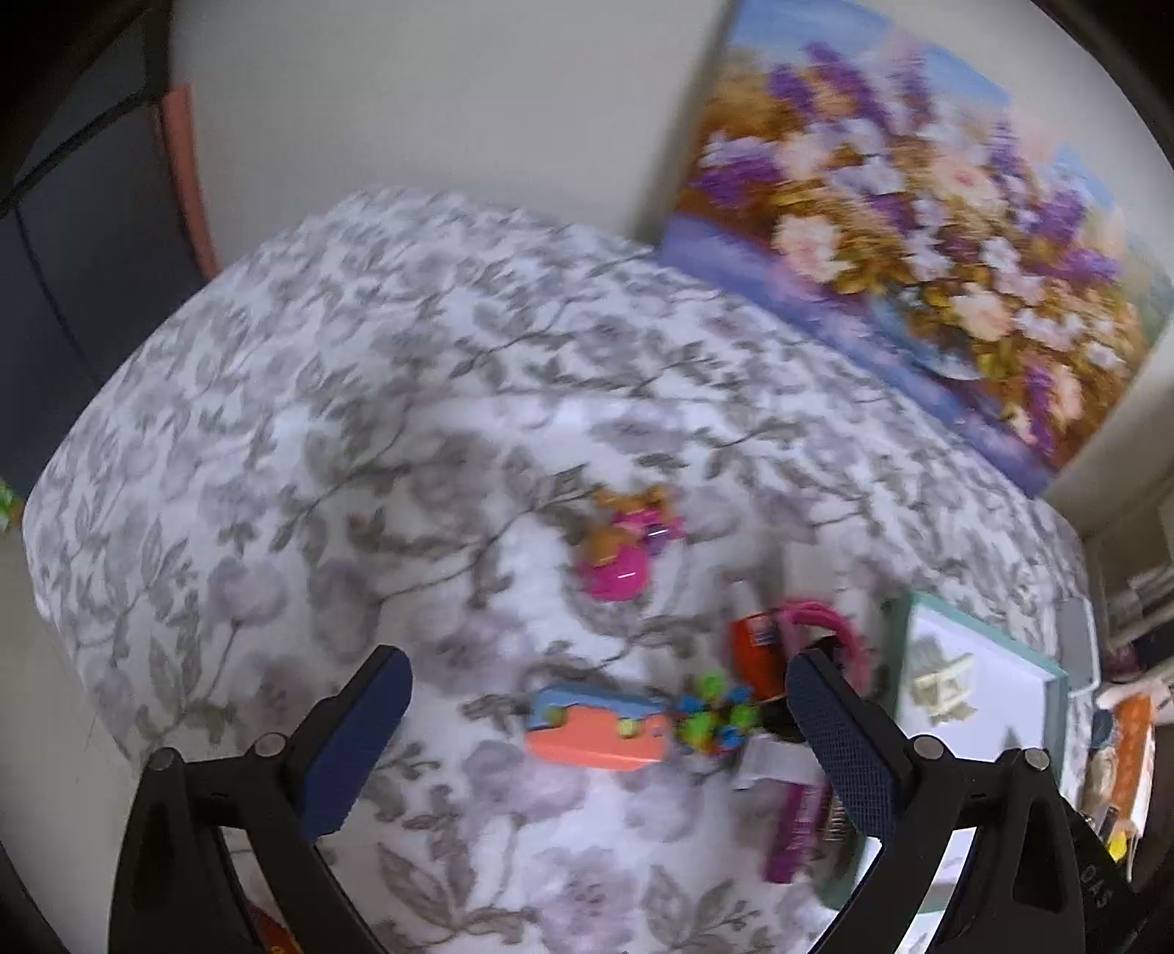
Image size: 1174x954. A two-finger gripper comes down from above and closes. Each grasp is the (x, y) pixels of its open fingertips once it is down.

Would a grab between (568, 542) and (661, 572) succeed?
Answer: Yes

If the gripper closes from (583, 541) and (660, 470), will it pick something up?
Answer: No

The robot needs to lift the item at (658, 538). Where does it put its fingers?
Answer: [[571, 540], [678, 545]]

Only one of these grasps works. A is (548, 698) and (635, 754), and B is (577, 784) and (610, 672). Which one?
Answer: B

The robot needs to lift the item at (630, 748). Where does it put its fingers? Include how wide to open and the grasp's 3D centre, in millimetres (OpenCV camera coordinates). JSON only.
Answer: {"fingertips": [[583, 785], [606, 671]], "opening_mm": 64, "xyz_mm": [0, 111, 219]}

